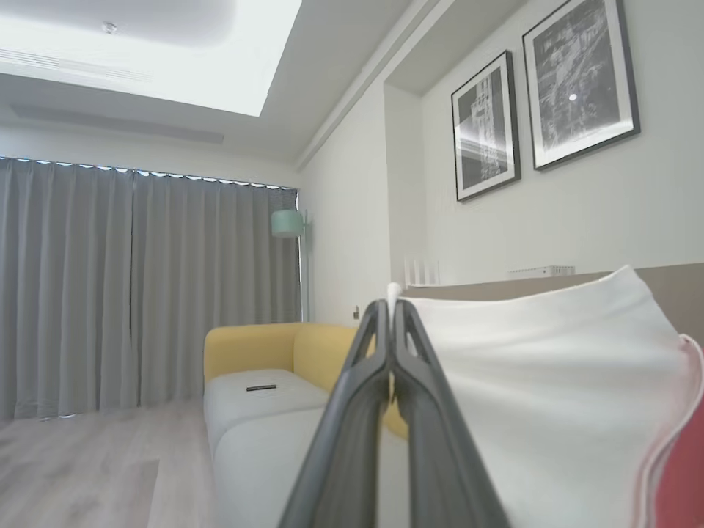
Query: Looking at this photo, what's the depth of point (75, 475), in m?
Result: ~1.820 meters
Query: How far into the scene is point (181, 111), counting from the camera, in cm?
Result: ~306.9 centimeters
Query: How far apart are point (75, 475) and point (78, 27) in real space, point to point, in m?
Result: ~2.591 meters
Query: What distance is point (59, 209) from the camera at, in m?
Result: ~3.180 meters
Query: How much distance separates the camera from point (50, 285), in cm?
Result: ~308.2 centimeters
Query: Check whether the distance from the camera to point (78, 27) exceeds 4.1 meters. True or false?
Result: false
